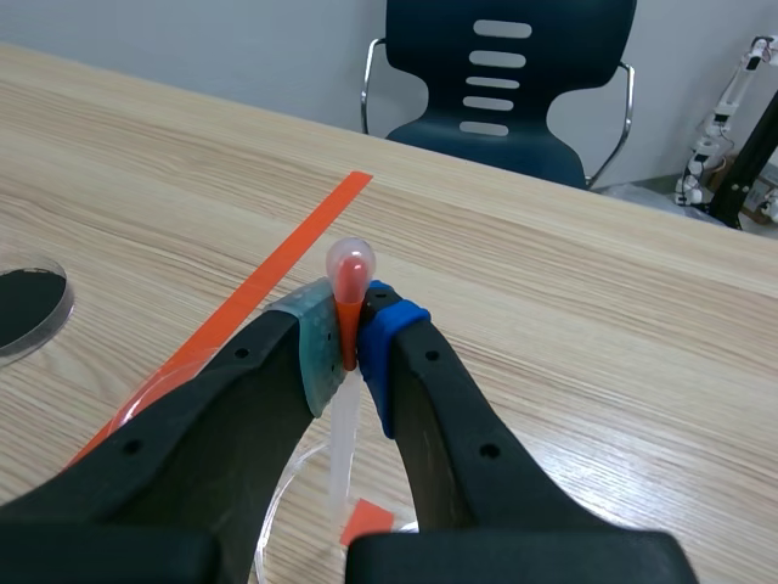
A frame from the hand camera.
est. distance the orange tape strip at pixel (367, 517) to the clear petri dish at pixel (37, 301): 24.4cm.
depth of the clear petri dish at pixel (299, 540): 20.6cm.
